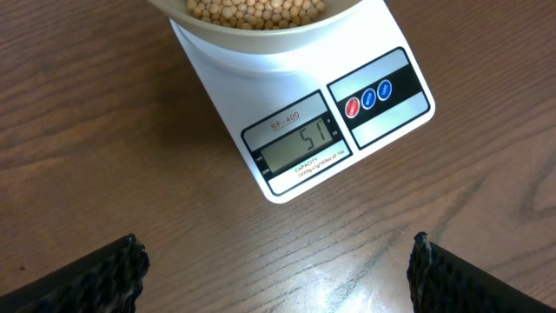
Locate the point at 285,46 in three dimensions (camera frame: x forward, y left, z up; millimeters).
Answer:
(155, -3, 61)

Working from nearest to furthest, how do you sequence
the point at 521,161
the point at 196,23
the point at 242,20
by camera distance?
the point at 196,23
the point at 242,20
the point at 521,161

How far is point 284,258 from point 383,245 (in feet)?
0.259

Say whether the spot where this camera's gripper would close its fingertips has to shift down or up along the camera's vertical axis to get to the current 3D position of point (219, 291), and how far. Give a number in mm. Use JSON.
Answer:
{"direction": "down", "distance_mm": 70}

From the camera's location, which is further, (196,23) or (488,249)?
(488,249)

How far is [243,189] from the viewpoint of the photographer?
8.55 inches

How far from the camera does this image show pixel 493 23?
23.7cm

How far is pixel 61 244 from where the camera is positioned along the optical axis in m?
0.209

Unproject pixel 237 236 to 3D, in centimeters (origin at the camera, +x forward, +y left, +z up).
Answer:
(21.7, 3.3, -6.1)

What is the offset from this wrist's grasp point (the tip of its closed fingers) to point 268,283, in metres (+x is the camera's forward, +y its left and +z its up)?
(0.121, 0.008, -0.064)

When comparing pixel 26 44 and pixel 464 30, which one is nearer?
pixel 26 44

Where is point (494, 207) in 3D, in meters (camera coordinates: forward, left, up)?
(0.228, -0.175, -0.041)

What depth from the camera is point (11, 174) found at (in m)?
0.208

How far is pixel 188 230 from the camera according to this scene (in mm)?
215

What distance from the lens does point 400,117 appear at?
8.66 inches

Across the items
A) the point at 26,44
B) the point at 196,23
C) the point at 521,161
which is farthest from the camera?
the point at 521,161

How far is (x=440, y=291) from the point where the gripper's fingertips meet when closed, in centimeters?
5.0

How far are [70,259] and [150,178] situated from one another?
8.5 centimetres

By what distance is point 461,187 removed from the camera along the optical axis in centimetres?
22.8

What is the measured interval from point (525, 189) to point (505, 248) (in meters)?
0.052

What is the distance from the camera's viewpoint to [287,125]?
212 mm

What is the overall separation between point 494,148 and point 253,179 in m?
0.200

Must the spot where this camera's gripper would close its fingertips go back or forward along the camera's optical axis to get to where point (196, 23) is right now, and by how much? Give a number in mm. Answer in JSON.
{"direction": "forward", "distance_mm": 28}

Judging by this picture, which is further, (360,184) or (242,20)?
(360,184)

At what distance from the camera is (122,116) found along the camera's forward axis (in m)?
0.211

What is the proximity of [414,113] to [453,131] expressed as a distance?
40 millimetres

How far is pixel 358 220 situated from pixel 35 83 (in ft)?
0.876
